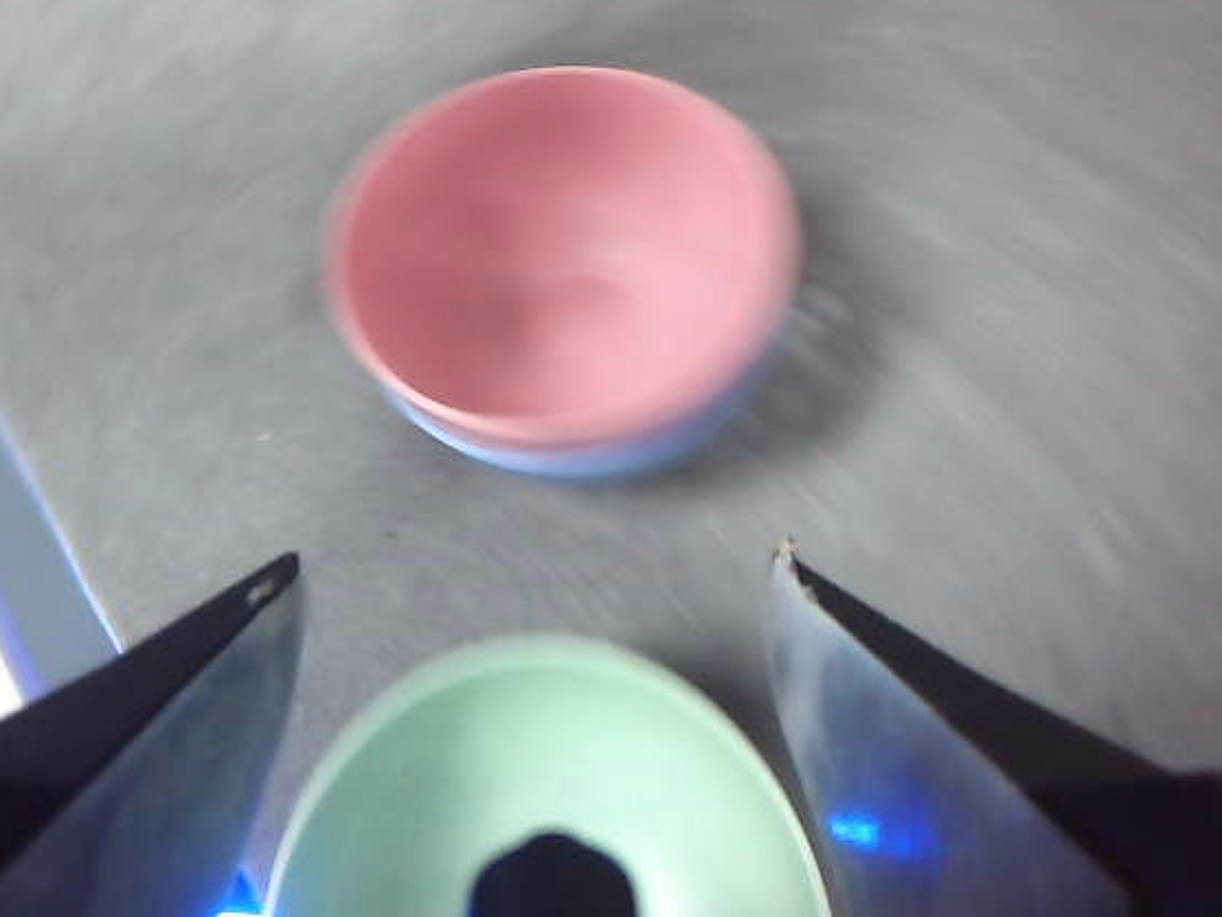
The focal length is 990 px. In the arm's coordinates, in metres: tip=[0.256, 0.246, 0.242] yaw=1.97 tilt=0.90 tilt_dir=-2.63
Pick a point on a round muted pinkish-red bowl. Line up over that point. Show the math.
Round muted pinkish-red bowl: at (567, 248)
Where the gripper would land: (626, 795)
Offset right in the picture ≈ -0.014 m
Offset up in the picture ≈ 0.201 m
Picture right, in the arm's axes = (cos(yaw), sin(yaw)) = (cos(1.97), sin(1.97)) = (-0.389, 0.921)
Picture up, in the arm's axes = (-sin(yaw), cos(yaw)) = (-0.921, -0.389)
Move = offset right × picture right + offset up × picture up = -0.014 × (-0.389, 0.921) + 0.201 × (-0.921, -0.389) = (-0.180, -0.091) m
New position = tip + move = (0.256, 0.246) + (-0.180, -0.091) = (0.076, 0.155) m
Distance to move = √((-0.180)² + (-0.091)²) = 0.202 m
Lined up before moving (within 0.02 m)? 0.202 ≥ 0.02, so no
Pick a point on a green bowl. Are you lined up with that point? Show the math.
Green bowl: at (512, 740)
Where the gripper would land: (626, 795)
Offset right in the picture ≈ -0.036 m
Offset up in the picture ≈ 0.016 m
Picture right, in the arm's axes = (cos(yaw), sin(yaw)) = (cos(1.97), sin(1.97)) = (-0.389, 0.921)
Picture up, in the arm's axes = (-sin(yaw), cos(yaw)) = (-0.921, -0.389)
Move = offset right × picture right + offset up × picture up = -0.036 × (-0.389, 0.921) + 0.016 × (-0.921, -0.389) = (-0.001, -0.039) m
New position = tip + move = (0.256, 0.246) + (-0.001, -0.039) = (0.255, 0.207) m
Distance to move = √((-0.001)² + (-0.039)²) = 0.039 m
Lined up (within 0.02 m)? 0.039 ≥ 0.02, so no
